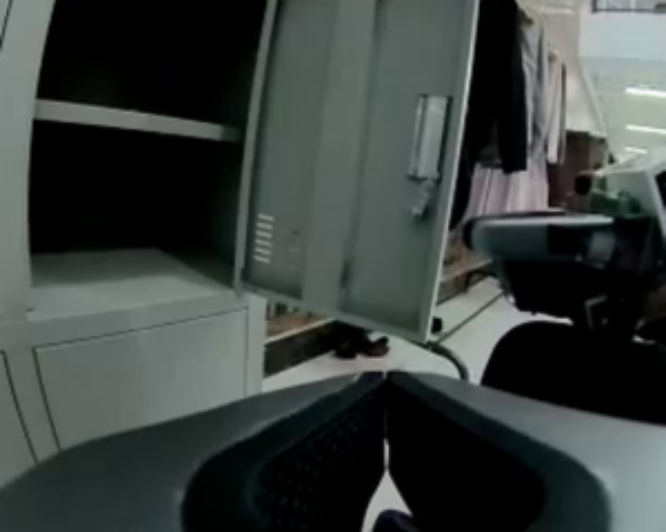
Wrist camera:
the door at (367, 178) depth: 37.1 centimetres.
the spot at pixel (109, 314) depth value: 36.3 centimetres.
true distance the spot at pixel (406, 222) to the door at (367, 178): 6.5 centimetres.
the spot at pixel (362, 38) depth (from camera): 33.4 centimetres.
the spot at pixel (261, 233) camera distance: 44.8 centimetres.
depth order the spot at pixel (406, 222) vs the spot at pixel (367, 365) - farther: The spot at pixel (367, 365).
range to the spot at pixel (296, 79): 38.3 centimetres.
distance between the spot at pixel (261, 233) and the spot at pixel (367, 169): 16.4 centimetres.
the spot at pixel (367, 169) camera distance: 36.9 centimetres.
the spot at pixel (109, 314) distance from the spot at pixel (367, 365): 103.4 centimetres.
